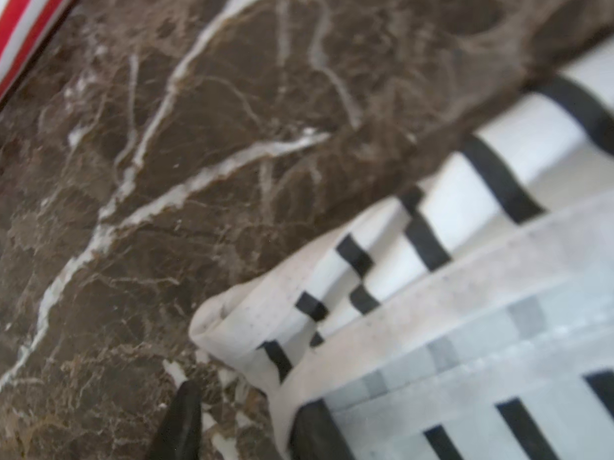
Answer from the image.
### If I'm looking through this camera, how far away is the white-trimmed strap at pixel (x=289, y=324)? A rough figure will do.
9 centimeters

### what depth is the spot at pixel (x=251, y=192) at
A rough figure will do.
10 centimeters

### The spot at pixel (x=589, y=283): less than 4 centimeters from camera?
No

### How far would I have to move to get from the white-trimmed strap at pixel (x=289, y=324) to the spot at pixel (x=589, y=283) in a straight line? A rough figure will do.
6 centimeters

### What distance separates the spot at pixel (x=209, y=441) from the camera? A rough figure will do.
11 centimeters

### How far does the camera sit from the spot at pixel (x=531, y=429)? A rough figure will do.
8 centimeters

